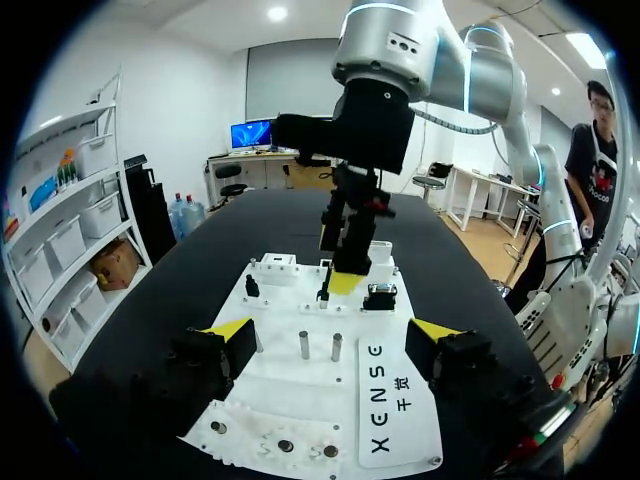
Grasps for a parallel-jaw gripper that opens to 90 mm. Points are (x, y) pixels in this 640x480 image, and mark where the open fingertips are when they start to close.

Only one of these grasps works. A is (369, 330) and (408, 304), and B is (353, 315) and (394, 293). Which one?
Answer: B

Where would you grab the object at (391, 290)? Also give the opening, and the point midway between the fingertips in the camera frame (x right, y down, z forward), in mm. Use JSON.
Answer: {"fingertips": [[351, 293], [409, 317]], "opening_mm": 83, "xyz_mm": [62, 76, 251]}

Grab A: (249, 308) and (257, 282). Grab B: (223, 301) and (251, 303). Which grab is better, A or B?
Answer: A

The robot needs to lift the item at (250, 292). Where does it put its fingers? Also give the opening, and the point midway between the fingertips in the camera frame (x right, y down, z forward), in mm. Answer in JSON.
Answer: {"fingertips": [[234, 295], [274, 293]], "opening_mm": 55, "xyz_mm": [-98, 65, 257]}

